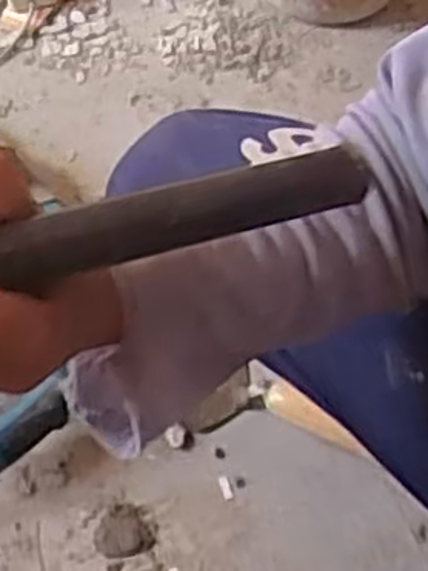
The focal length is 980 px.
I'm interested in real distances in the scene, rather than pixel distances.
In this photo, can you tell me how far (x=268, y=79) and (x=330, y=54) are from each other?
0.073m

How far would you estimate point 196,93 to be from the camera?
1.032m

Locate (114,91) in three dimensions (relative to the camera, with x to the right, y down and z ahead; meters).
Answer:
(-0.106, -0.209, 1.037)

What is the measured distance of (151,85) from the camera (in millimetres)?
1040

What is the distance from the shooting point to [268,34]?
1.058 metres

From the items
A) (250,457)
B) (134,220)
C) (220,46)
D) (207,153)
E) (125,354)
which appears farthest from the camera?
(220,46)

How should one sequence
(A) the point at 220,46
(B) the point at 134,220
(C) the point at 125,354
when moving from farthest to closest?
(A) the point at 220,46 > (C) the point at 125,354 > (B) the point at 134,220

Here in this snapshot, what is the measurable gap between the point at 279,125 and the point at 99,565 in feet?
1.261

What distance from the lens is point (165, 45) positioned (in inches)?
41.89

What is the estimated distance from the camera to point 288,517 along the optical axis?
31.85 inches

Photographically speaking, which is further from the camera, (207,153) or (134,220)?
(207,153)

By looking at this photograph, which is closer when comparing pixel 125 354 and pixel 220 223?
pixel 220 223

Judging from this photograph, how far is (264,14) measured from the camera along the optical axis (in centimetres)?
107.3

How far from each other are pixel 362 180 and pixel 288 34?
0.753 m

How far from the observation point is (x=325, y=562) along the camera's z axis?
0.792 m

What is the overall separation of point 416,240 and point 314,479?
40.7 cm

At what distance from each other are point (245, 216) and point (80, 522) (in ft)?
1.782

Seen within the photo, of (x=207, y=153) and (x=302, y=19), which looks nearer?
(x=207, y=153)

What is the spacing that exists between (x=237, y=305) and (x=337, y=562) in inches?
17.24

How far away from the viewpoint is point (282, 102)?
1.027 metres

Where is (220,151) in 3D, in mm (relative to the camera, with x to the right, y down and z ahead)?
(5, -87, 630)

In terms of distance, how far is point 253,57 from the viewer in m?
1.042

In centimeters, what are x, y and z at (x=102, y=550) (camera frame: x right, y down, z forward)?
(-9.0, 20.8, 80.2)
